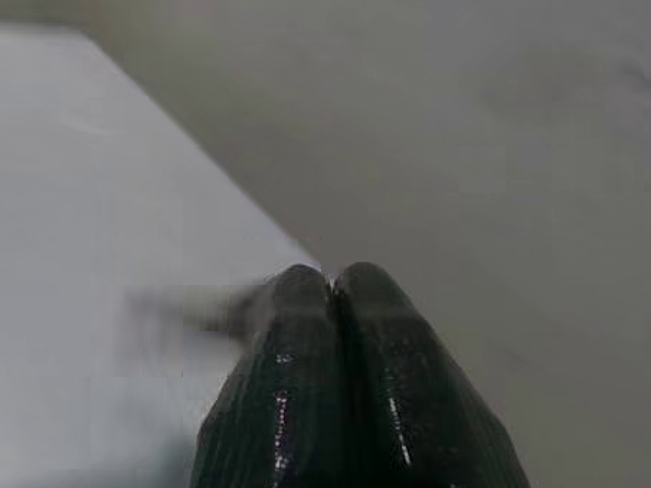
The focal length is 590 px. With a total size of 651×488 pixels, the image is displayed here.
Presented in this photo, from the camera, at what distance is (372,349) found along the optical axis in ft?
0.228

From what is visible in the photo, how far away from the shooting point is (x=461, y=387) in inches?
2.61

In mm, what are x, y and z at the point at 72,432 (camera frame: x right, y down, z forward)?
(-100, 75, 221)

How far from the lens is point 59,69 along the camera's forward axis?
79.2cm

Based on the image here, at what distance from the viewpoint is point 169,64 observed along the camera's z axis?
36.21 inches

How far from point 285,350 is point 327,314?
12mm

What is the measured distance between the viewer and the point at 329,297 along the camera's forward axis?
0.284ft

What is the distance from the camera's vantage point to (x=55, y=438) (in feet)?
0.710

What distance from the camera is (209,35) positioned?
0.841m

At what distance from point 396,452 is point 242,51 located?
826 mm

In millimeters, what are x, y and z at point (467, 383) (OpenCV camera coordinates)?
(16, 16, 68)

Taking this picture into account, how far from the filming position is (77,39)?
826 millimetres

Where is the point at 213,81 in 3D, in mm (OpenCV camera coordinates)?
(-164, -238, 845)

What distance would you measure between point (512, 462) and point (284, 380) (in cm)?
2.5

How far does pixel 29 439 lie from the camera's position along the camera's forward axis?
213mm
